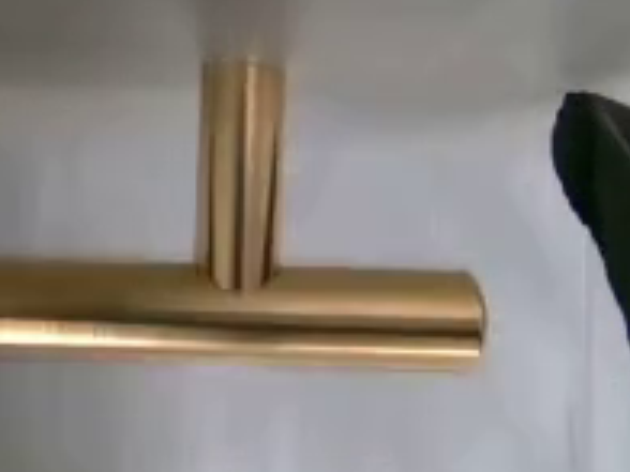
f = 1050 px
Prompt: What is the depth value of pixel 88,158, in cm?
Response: 50.0cm.

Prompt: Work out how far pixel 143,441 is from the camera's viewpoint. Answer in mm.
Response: 511mm from the camera.

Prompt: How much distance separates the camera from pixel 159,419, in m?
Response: Close to 0.513m.

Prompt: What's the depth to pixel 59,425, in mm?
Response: Approximately 501mm.

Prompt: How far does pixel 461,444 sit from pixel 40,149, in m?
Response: It's about 0.250m.

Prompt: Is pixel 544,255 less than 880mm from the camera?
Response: Yep

